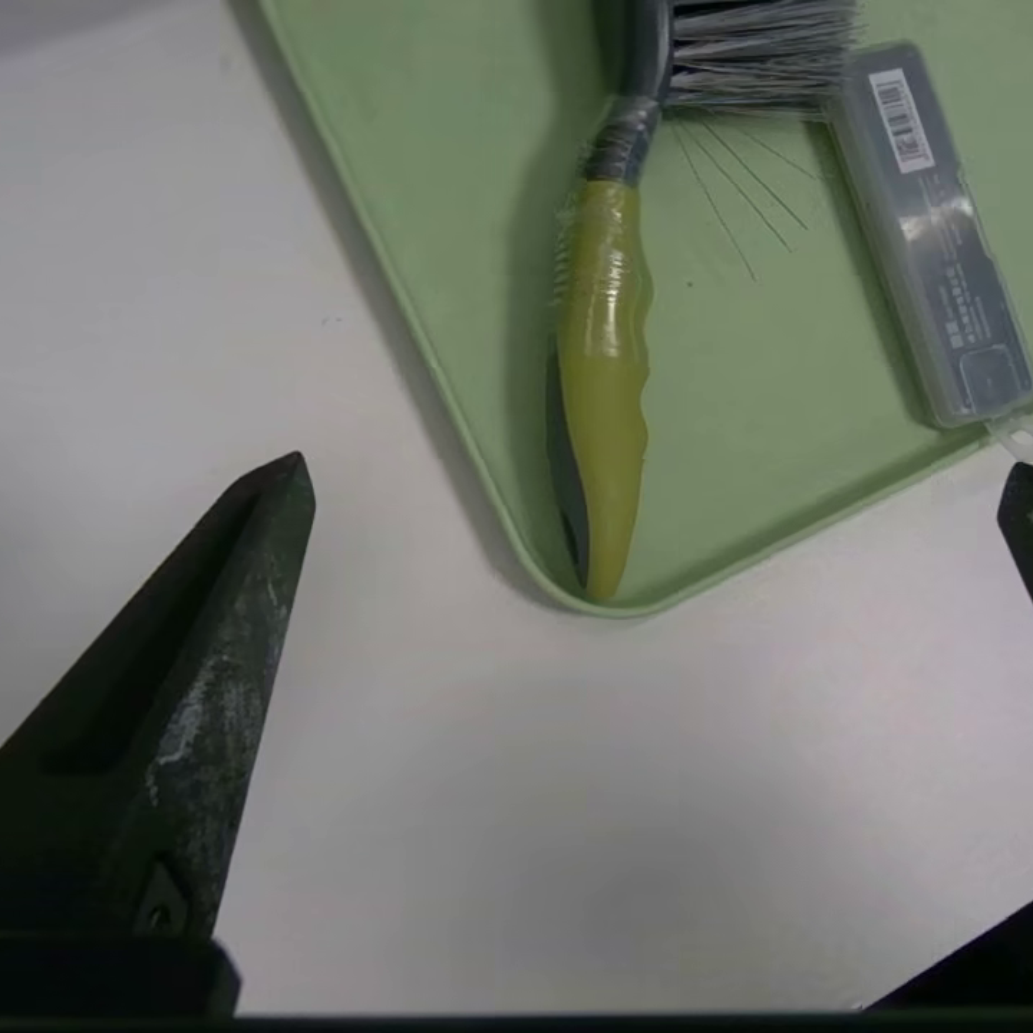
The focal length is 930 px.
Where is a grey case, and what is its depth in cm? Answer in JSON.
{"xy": [931, 238], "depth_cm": 29.5}
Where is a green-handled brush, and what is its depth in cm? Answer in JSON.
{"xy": [603, 324], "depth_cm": 25.7}
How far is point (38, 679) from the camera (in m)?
0.251
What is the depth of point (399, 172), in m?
0.280
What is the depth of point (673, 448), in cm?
28.8
